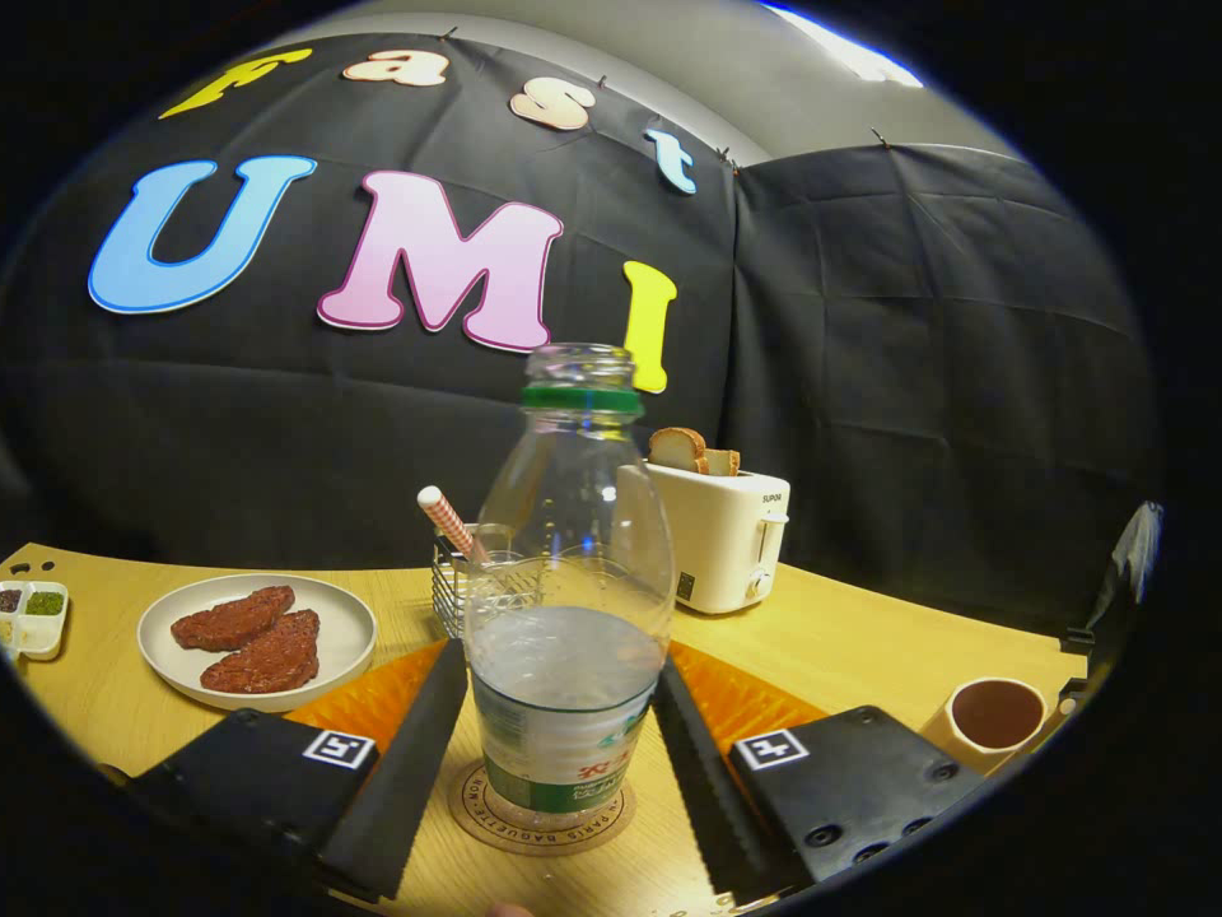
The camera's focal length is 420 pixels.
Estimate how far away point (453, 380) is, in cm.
52.1
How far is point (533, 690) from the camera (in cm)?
9.7
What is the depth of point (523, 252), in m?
0.556
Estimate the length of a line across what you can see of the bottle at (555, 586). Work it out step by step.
Actual size ≈ 5.5 cm
Endpoints: (467, 586), (671, 586)
Size in the image = 671 - 467 = 204 px
